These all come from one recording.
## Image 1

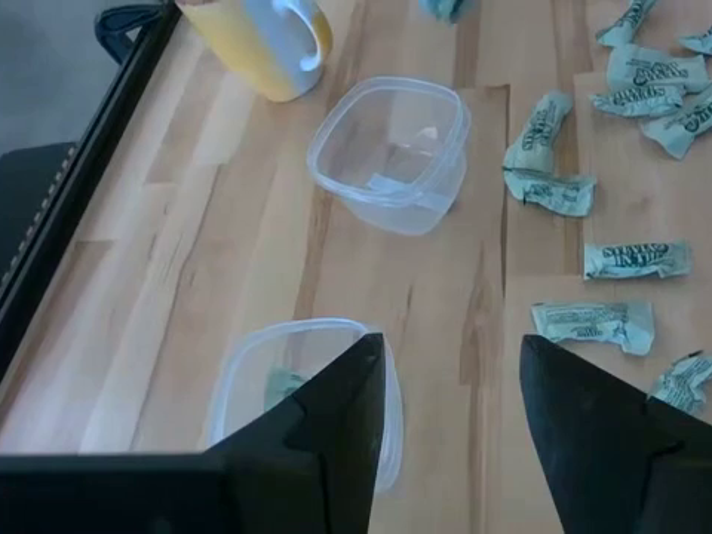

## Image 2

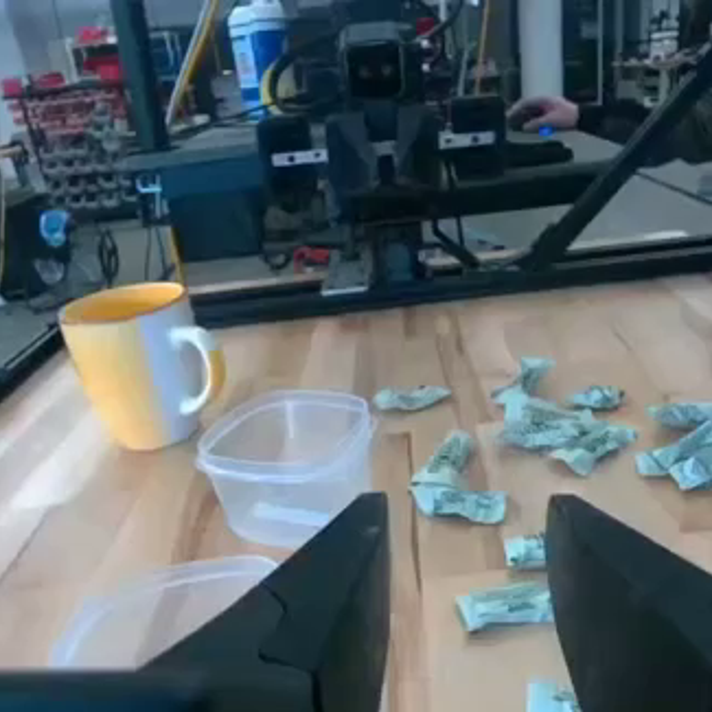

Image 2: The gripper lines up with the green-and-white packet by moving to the right.
